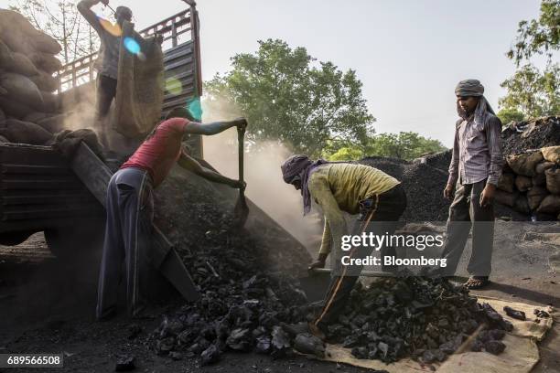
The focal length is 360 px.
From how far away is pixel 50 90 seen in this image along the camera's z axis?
6.57 meters

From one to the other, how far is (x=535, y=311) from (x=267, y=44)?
71.8 ft

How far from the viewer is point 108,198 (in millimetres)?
3008

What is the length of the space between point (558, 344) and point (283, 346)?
1.81 metres

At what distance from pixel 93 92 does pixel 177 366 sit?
5642 millimetres

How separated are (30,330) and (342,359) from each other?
2549 mm

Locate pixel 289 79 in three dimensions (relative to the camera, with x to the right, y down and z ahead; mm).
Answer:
(576, -6395, 21672)

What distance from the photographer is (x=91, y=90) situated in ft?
21.1

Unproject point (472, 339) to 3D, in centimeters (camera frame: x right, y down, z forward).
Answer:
(126, 100, 236)

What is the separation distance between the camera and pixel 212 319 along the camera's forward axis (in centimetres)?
271

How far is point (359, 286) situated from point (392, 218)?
2.09 feet

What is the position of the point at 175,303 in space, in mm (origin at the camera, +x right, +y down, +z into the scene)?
(-897, 1007, 3094)

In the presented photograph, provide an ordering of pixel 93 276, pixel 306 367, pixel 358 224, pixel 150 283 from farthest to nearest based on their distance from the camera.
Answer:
pixel 93 276
pixel 150 283
pixel 358 224
pixel 306 367

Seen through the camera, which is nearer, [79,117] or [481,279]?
[481,279]

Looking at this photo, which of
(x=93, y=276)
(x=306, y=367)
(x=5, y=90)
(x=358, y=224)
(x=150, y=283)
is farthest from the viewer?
(x=5, y=90)

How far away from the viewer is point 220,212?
4309 mm

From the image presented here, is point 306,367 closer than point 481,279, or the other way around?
point 306,367

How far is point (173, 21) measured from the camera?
579 cm

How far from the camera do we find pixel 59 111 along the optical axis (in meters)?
6.26

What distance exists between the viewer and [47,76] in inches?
256

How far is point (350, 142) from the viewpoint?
22.8 metres

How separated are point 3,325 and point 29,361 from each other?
3.64 ft

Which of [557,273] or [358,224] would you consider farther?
[557,273]
